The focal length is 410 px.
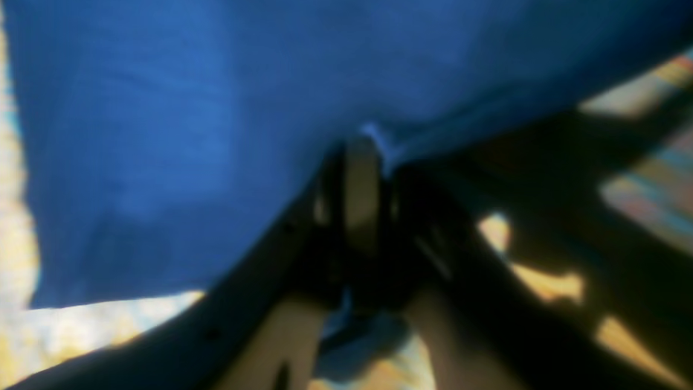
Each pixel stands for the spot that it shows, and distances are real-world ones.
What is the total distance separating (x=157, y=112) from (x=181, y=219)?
0.086 meters

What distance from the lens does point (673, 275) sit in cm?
12.9

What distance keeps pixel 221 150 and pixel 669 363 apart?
260mm

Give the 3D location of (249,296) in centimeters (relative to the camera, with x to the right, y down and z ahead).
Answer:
(-1.5, 1.6, 6.7)

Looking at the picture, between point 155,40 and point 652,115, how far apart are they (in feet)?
1.066

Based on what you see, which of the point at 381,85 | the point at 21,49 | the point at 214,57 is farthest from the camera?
the point at 21,49

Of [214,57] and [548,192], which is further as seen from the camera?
[214,57]

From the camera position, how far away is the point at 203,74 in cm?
28.7

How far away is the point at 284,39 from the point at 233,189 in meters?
0.103

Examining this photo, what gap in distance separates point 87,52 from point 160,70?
12.2 centimetres

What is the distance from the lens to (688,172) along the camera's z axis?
5.09 inches

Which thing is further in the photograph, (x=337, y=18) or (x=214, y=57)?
(x=214, y=57)

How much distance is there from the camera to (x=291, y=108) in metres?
0.243

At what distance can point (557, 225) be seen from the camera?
0.149 m

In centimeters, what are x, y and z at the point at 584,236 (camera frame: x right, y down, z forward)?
(8.7, 1.5, 14.4)

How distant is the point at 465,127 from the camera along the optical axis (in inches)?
6.65

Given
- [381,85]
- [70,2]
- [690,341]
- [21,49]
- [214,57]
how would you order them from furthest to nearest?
[21,49] > [70,2] > [214,57] > [381,85] > [690,341]

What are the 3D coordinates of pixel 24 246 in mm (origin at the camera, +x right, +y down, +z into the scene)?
(-387, 62, 514)

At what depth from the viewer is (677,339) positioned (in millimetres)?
128

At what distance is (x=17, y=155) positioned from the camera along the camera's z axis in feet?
1.666

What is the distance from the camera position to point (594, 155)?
14.1cm

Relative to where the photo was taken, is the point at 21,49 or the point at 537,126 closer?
the point at 537,126
